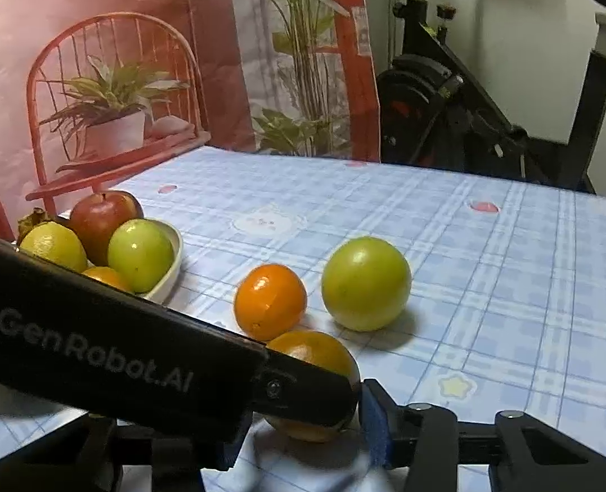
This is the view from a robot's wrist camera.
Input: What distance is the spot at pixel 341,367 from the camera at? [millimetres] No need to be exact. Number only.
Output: 148
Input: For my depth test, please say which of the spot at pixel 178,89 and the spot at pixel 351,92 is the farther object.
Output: spot at pixel 351,92
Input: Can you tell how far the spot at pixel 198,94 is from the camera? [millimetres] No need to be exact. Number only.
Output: 948
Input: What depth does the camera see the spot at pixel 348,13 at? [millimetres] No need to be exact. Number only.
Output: 1042
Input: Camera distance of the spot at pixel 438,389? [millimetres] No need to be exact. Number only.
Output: 175
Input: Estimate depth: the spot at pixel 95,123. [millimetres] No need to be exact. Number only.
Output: 847
